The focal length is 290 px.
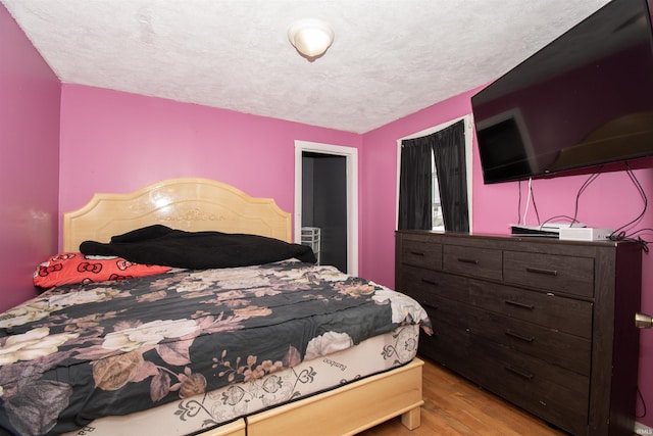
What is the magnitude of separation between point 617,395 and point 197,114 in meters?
3.79

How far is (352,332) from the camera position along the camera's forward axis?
4.49ft

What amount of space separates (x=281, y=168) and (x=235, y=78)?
1234mm

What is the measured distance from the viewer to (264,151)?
340 cm

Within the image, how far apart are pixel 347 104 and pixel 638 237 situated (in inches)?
95.3

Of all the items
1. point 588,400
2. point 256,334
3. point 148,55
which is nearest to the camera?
point 256,334

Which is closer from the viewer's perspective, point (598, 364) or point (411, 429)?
point (598, 364)

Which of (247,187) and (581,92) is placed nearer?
(581,92)

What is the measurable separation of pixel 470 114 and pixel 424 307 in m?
1.74

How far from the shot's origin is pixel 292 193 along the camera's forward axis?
357 centimetres

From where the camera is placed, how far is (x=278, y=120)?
3.46m

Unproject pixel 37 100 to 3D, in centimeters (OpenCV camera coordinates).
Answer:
(-209, -85, 208)

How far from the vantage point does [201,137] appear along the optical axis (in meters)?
3.07

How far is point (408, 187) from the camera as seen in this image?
10.7 feet

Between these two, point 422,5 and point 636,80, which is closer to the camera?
point 636,80

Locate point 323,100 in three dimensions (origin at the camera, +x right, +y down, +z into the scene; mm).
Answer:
(-26, -1175, 2883)

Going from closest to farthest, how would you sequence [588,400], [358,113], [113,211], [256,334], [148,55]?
1. [256,334]
2. [588,400]
3. [148,55]
4. [113,211]
5. [358,113]

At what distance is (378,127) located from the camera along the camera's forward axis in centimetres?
375

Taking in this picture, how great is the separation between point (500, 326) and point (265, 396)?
4.88ft

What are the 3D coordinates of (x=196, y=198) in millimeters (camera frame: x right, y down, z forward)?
(-1367, -204, 3025)

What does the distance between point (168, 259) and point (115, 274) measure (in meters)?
0.35

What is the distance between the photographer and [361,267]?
4008 mm

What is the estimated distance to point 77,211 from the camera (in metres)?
2.58
